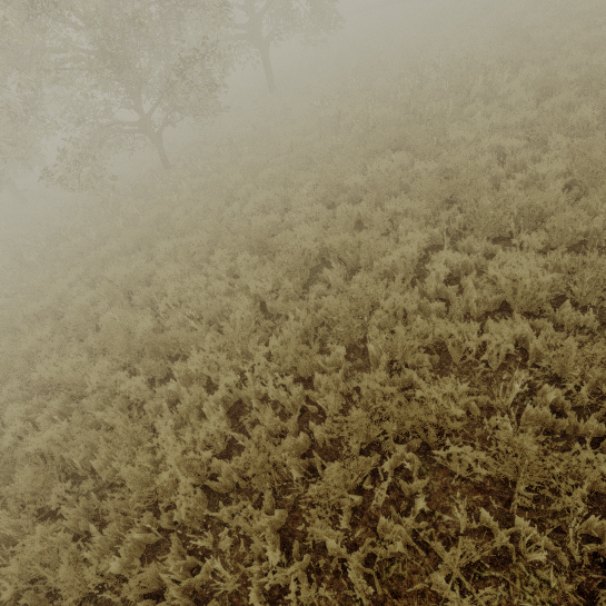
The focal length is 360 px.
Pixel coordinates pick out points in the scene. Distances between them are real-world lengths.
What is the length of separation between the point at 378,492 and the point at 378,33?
84.4 feet

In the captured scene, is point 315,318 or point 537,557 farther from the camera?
point 315,318

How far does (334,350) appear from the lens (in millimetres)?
4947

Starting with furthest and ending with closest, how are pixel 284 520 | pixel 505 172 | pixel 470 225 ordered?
pixel 505 172 > pixel 470 225 > pixel 284 520

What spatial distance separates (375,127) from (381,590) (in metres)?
10.4

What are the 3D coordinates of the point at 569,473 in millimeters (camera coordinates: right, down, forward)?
(2295, 1476, 3136)

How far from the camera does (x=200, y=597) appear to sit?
10.7ft

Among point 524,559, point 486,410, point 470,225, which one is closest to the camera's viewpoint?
point 524,559

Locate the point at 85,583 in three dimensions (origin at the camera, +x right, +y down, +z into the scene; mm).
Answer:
(-2274, 2921, 3501)

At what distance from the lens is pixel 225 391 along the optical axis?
15.3 ft

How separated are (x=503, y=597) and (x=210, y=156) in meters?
14.8

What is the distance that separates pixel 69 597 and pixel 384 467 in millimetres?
3380

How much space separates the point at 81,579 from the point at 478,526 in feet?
13.0

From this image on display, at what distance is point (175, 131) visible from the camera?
20.1 m

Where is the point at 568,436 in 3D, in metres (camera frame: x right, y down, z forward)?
(2.50, 1.27, 3.45)

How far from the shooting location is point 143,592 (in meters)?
3.25

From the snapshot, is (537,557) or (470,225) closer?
(537,557)

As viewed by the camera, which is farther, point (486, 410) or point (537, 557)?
point (486, 410)

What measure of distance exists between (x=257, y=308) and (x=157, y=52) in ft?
43.2

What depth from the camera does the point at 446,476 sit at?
347 cm

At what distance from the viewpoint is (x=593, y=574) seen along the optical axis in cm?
270

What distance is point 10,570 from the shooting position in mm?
3282

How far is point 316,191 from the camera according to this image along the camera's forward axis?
28.3ft
